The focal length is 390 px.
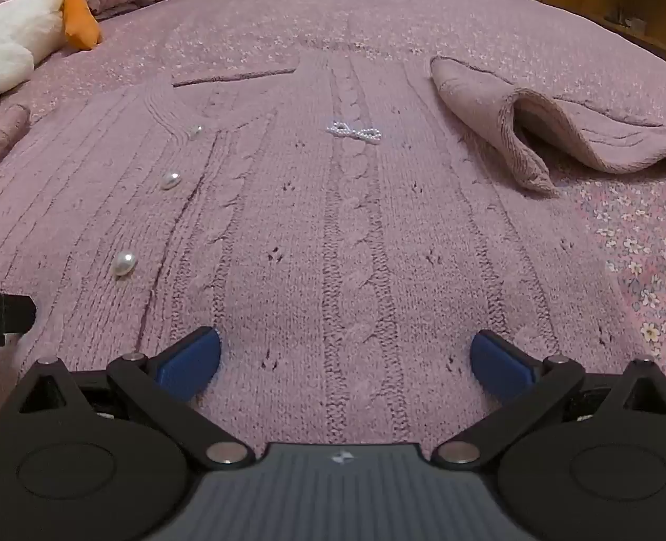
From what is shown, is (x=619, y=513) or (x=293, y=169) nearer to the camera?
(x=619, y=513)

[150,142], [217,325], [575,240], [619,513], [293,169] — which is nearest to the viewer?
[619,513]

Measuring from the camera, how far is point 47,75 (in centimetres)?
51.6

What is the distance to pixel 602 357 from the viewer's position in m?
0.14

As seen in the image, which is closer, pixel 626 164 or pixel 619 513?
pixel 619 513

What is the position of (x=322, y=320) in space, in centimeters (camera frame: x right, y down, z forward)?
(-0.4, 2.0, 15.5)

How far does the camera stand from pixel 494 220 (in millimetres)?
194

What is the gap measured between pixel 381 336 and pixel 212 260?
3.33 inches

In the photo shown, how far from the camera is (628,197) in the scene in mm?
215

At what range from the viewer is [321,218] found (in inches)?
7.68

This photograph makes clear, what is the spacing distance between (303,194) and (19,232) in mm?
192

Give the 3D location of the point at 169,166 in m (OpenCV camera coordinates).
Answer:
(-0.109, -0.067, 0.239)

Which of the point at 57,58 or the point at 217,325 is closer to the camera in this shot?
the point at 217,325

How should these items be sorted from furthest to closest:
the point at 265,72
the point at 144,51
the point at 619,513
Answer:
the point at 144,51 > the point at 265,72 > the point at 619,513

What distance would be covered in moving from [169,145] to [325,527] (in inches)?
10.92

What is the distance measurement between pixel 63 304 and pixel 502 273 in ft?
0.69

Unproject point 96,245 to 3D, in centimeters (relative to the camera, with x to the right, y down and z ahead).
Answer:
(-12.9, -1.1, 18.6)

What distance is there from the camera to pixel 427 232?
7.42 inches

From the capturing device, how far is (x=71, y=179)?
0.24 meters

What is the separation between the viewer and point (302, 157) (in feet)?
0.78

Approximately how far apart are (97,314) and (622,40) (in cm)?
109.8

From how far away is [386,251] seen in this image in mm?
180
